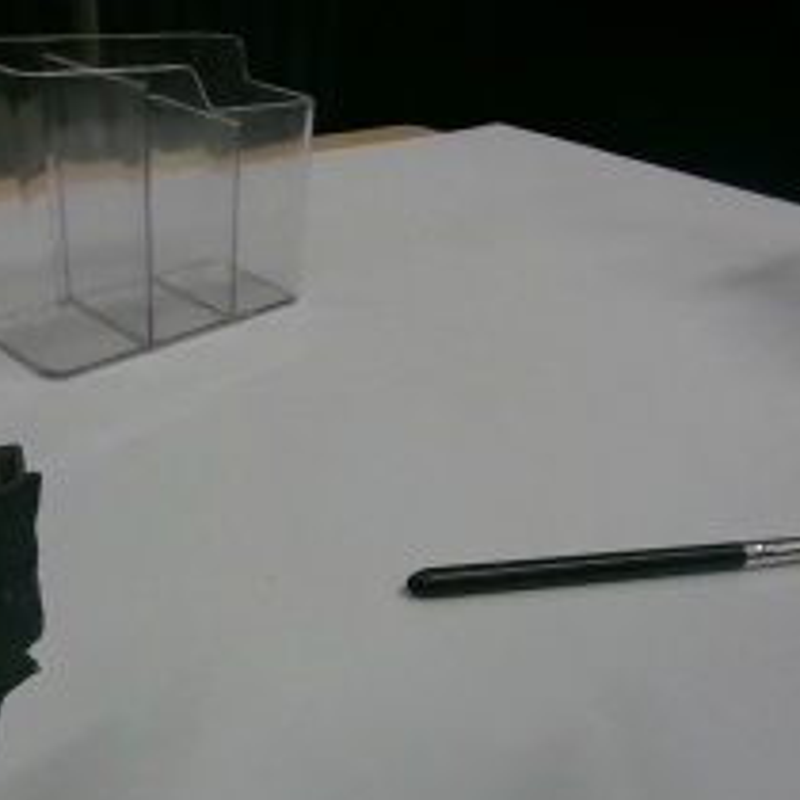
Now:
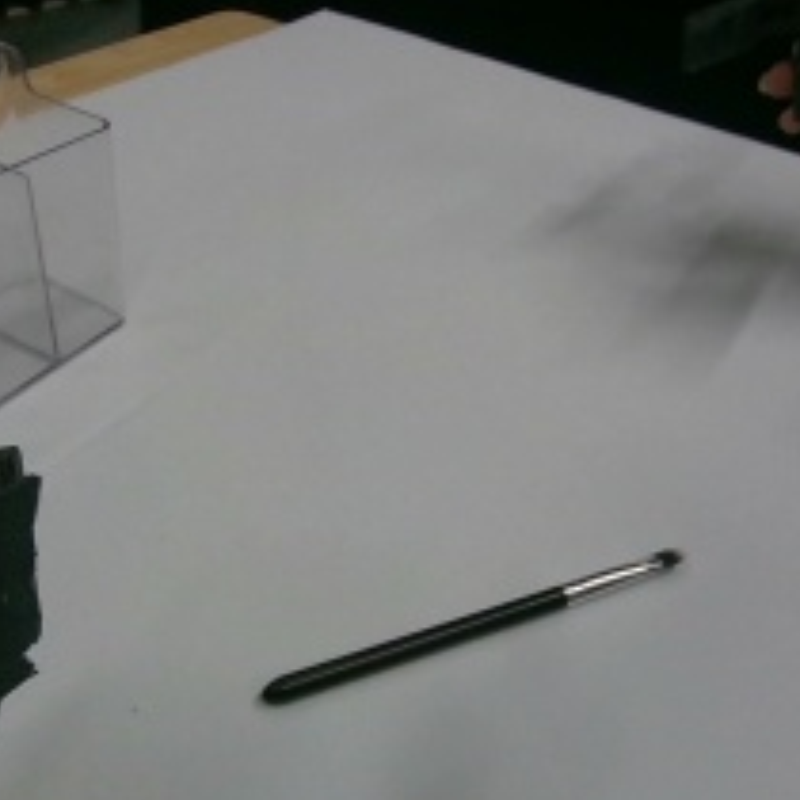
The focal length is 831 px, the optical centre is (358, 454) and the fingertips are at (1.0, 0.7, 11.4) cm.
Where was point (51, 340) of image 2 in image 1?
[229, 302]
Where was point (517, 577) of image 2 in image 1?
[687, 534]
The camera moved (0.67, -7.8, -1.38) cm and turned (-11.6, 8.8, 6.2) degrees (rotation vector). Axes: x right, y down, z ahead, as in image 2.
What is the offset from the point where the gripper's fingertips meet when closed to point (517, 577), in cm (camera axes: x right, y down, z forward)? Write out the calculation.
In image 1: (687, 534)
Lens distortion: small
Without the rotation = (687, 534) rotated by (11.6, -8.8, -6.2) degrees = (545, 338)
Disparity in y = 338 - 577 = -239 px
Pixels from centre = 338 - 454 = -116 px
Depth = (focal length · move down - pixels from centre · move ahead) / disparity = (831 · (-7.8) - (-116) · (-1.38)) / (-239) = (-6481.8 - 160.08) / (-239) = -6641.88 / (-239) = 27.8 cm
Right of the camera = (x - centre x) · depth / focal length = (517 - 358) · 27.8 / 831 = 5.3 cm
Down from the camera = (y - centre y) · depth / focal length = (577 - 454) · 27.8 / 831 = 4.1 cm
Offset = (right, down, depth) - fingertips = (5.3, 4.1, 27.8) - (1.0, 0.7, 11.4) = (4.3, 3.4, 16.4) cm
Between the fingers? no
